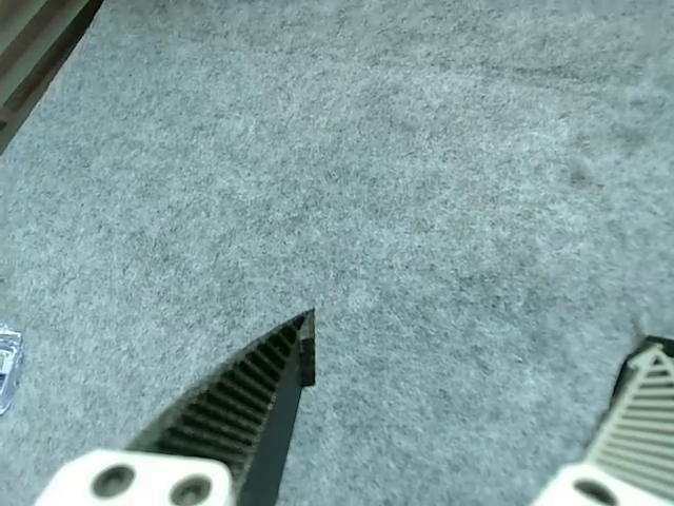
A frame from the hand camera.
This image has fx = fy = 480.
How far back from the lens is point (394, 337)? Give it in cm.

17.0 cm

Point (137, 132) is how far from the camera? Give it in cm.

27.1 cm

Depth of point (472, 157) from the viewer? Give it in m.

0.188 m

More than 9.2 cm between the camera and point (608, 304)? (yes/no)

Yes

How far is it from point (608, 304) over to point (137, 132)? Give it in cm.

24.4 cm

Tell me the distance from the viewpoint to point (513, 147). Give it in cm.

18.4 cm

